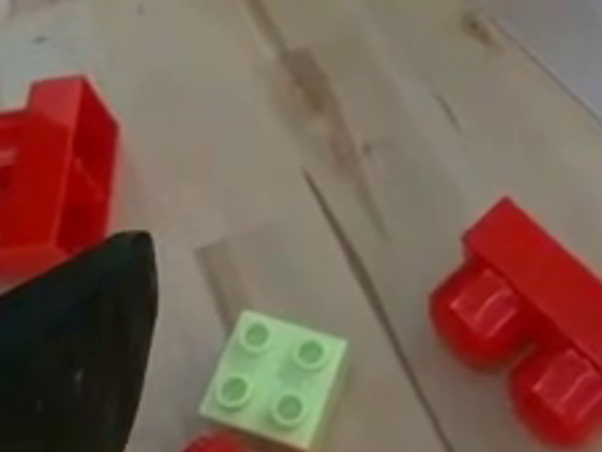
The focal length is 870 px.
Find the distance between the light-green block near 274,386 and the camera. Give it in millimetres.
234 mm
How wide is the light-green block near 274,386 where the fingers would close on it? Give it in millimetres.
33 mm
